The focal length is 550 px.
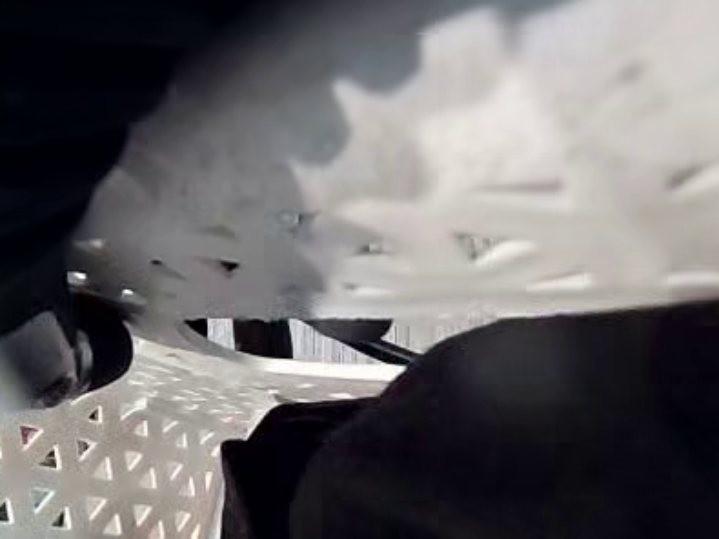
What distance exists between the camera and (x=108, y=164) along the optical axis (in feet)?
0.195

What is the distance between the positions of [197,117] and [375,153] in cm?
2.0

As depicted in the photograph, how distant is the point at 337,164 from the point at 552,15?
2.5 cm

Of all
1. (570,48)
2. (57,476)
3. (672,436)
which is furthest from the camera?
(57,476)

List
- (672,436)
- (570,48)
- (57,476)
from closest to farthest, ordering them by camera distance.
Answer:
(570,48), (672,436), (57,476)

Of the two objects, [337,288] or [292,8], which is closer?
[292,8]

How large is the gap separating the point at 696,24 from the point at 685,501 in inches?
1.91

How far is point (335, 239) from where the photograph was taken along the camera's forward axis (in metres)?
0.072

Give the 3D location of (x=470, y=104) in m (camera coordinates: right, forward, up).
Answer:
(0.010, 0.051, 0.015)

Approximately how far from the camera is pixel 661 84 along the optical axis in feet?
0.154

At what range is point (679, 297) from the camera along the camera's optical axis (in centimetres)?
6.8

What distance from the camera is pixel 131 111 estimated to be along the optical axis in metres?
0.053

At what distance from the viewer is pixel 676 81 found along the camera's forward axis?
0.047 metres

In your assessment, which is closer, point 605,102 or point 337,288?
point 605,102

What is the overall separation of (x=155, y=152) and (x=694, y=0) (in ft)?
0.178

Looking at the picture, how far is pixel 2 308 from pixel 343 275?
4.4cm

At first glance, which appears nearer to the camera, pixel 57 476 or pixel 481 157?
pixel 481 157

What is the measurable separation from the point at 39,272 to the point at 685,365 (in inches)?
3.14

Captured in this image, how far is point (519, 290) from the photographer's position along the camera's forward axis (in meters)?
0.071

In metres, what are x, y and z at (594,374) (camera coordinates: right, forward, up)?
(0.030, 0.075, -0.014)

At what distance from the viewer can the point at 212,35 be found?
0.051 metres

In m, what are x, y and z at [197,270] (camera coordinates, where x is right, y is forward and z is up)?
(-0.026, 0.085, 0.000)

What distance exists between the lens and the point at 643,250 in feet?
0.203
